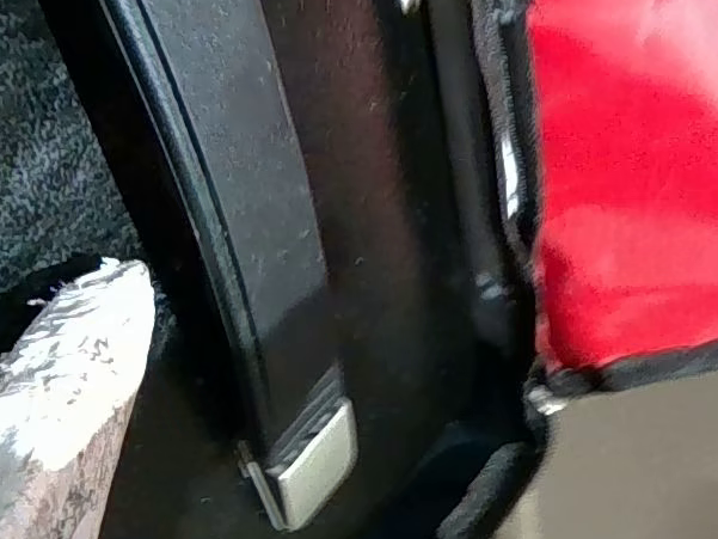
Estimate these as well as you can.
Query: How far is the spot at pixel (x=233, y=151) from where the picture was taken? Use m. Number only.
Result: 0.149
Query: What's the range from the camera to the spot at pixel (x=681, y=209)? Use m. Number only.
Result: 0.242
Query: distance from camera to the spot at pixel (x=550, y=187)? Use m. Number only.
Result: 0.246
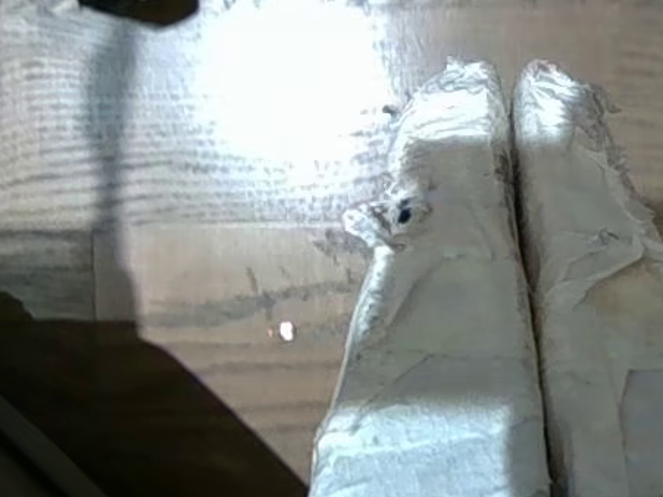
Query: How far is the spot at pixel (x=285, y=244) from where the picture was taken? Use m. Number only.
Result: 0.612
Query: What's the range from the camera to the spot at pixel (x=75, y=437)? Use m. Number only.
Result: 0.646
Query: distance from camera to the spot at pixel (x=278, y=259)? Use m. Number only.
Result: 0.614
